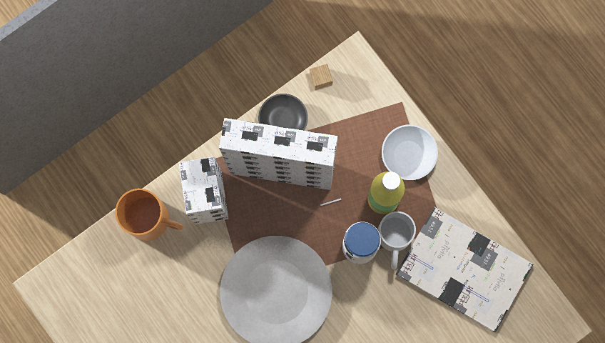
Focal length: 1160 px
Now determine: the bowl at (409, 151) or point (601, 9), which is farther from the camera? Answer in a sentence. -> Of the bowl at (409, 151) and point (601, 9), the more remote from the camera is point (601, 9).
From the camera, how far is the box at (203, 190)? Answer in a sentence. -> The z-distance from the camera to the box at (203, 190) is 2.05 m.
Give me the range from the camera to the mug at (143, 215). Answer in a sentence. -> The camera is separated from the mug at (143, 215) by 2.21 m.
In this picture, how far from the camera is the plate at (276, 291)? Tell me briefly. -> The plate at (276, 291) is at a depth of 2.18 m.
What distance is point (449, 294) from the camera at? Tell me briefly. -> From the lens, point (449, 294) is about 2.16 m away.
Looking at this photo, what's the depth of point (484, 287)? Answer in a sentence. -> The distance between the camera and point (484, 287) comes out to 2.17 m.
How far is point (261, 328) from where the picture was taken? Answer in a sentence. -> Seen from the camera, point (261, 328) lies at a depth of 2.17 m.
